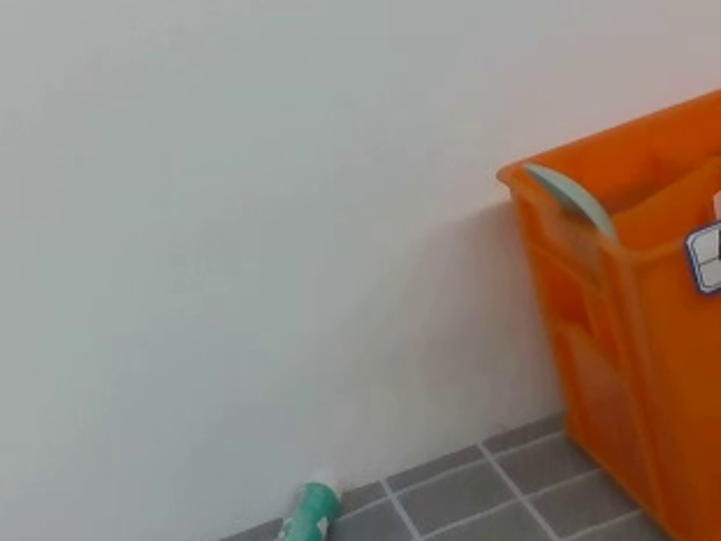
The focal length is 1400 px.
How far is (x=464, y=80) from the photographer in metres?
0.615

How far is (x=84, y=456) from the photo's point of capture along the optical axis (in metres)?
0.629

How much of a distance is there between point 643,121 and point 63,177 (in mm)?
253

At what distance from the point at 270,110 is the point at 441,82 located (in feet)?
0.250

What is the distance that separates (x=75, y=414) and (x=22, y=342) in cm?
4.2

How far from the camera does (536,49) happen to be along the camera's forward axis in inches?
24.36

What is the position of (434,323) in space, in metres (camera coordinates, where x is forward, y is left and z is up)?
(0.651, -0.034, -0.025)

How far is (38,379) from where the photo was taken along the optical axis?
24.08 inches

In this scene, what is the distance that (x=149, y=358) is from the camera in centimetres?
62.1

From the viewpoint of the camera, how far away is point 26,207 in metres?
0.585

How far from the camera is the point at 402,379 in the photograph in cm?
65.7

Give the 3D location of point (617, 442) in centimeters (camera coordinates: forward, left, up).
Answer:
(57.8, -10.5, -7.0)

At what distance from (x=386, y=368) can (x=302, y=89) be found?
13.9 centimetres

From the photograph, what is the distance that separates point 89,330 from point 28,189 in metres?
0.069

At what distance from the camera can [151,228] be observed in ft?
1.975

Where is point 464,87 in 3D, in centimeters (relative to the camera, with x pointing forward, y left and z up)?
(61.6, -4.5, 8.0)

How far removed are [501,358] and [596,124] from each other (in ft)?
0.385

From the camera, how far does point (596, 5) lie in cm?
61.9
